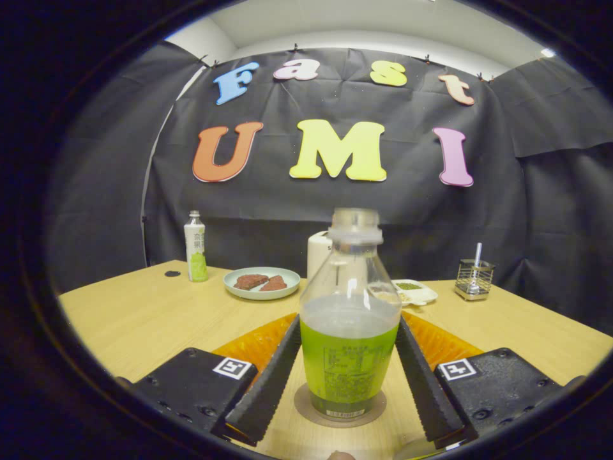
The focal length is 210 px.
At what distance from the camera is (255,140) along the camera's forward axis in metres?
0.72

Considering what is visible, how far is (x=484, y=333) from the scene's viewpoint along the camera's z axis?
0.20 meters

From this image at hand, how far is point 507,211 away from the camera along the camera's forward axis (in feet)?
1.77

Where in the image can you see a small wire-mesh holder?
(474, 278)

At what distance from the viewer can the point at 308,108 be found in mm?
706

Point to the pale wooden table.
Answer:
(143,319)

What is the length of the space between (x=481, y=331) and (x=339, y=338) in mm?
314

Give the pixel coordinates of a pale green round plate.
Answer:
[262,283]

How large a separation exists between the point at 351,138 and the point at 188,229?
63.4 cm

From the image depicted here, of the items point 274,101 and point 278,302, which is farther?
point 274,101

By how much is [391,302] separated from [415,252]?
60.2 cm

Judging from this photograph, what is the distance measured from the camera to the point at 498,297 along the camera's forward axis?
320 mm

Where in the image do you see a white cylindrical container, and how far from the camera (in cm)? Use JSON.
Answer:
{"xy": [317, 252], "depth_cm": 37.6}

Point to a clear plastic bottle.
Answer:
[348, 319]

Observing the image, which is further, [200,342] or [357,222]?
[200,342]

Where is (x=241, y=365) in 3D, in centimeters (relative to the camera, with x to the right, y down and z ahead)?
(-3.7, 7.3, 7.5)

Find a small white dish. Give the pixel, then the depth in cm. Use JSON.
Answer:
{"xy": [416, 291], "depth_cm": 40.8}

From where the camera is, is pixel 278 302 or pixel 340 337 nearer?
pixel 340 337

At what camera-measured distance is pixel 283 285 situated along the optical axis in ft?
1.58

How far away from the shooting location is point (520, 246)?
52.1 centimetres

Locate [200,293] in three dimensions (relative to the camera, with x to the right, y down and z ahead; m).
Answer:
(-0.260, 0.165, 0.418)

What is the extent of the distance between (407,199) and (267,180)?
19.26 inches

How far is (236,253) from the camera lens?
2.281ft
